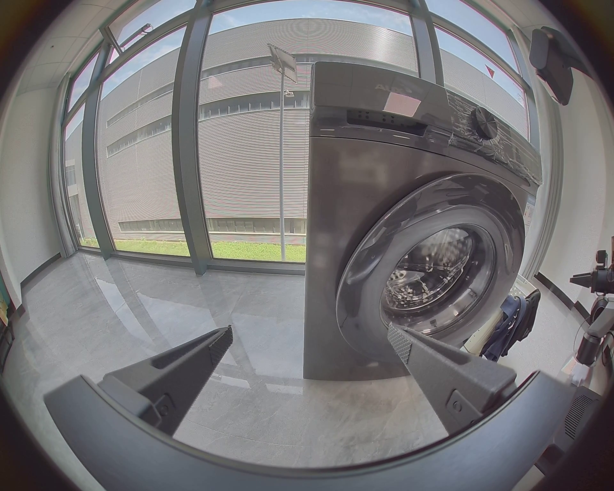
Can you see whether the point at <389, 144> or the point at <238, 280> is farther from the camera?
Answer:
The point at <238, 280>
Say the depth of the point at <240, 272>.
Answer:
Approx. 115.0 centimetres
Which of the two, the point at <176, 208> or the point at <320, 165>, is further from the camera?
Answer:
The point at <176, 208>
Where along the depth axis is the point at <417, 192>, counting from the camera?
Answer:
Approx. 19.6 centimetres
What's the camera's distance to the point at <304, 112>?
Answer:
Approx. 77.1 centimetres
